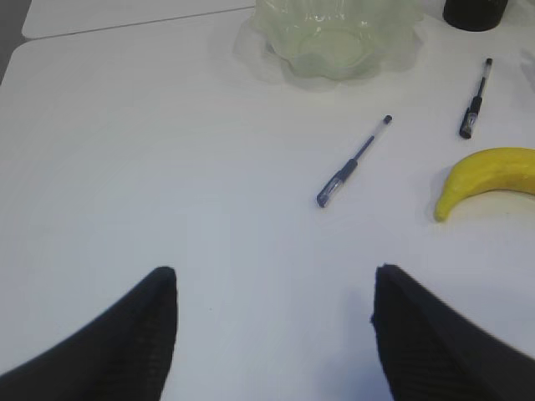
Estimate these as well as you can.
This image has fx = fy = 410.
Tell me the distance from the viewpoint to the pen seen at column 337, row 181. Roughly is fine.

Its depth is about 419 mm.

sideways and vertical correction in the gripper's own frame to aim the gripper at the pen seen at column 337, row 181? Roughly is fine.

To center the pen seen at column 337, row 181 on the tool axis, the gripper moves 66 mm right and 73 mm down.

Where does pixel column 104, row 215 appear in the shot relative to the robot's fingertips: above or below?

In the shot, pixel column 104, row 215 is above the robot's fingertips.

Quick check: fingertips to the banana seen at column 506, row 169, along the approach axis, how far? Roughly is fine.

The banana seen at column 506, row 169 is 264 mm ahead.

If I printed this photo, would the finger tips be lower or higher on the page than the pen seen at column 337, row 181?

In the photo, the finger tips appear lower than the pen seen at column 337, row 181.

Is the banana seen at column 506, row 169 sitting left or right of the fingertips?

Confirmed: right.

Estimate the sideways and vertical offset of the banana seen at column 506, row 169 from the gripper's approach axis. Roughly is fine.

It's 216 mm right and 50 mm down in the gripper's frame.

